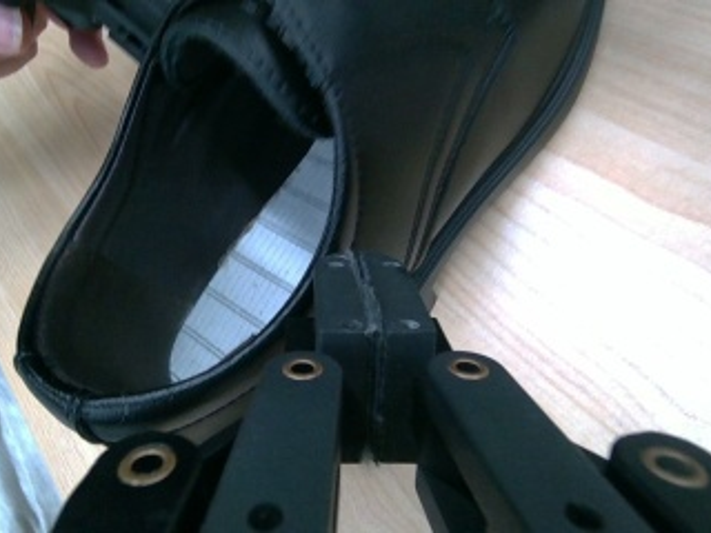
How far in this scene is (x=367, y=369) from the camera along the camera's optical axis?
8.0 centimetres

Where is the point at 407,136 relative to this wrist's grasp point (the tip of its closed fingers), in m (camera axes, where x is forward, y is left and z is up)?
(0.015, -0.014, 0.040)

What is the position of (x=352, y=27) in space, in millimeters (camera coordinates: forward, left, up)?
(101, 1, 50)

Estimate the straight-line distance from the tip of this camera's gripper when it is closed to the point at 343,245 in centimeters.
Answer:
1.6

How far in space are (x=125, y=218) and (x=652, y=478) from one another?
164mm

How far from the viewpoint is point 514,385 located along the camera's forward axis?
0.07 meters

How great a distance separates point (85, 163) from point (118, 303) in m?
0.14

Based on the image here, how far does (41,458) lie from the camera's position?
0.739 feet

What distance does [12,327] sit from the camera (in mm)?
245

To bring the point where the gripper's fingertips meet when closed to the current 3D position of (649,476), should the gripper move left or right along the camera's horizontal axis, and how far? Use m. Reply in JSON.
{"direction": "right", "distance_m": 0.032}

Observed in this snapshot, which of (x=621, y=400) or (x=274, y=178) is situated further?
(x=274, y=178)

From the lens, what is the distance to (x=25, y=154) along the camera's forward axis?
0.29 meters

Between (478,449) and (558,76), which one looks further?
(558,76)

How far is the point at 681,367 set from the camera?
0.15 metres

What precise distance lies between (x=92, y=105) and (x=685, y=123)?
29.4 centimetres

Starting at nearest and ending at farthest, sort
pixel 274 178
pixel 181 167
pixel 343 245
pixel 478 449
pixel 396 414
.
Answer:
pixel 478 449 → pixel 396 414 → pixel 343 245 → pixel 181 167 → pixel 274 178

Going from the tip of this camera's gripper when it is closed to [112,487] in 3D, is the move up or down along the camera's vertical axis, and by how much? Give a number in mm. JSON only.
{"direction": "down", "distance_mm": 18}

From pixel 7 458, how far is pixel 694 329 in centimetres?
29.7

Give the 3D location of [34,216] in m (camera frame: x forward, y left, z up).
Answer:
(0.266, 0.187, 0.029)

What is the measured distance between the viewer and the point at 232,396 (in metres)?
0.11

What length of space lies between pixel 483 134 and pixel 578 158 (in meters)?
0.04

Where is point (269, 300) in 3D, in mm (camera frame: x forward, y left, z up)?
(193, 35, -14)

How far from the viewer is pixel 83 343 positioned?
15.7cm

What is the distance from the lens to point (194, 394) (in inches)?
4.01

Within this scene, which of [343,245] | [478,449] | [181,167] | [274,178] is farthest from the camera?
[274,178]

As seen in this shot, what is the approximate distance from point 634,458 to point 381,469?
0.12 metres

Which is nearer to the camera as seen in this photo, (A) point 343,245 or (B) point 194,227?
(A) point 343,245
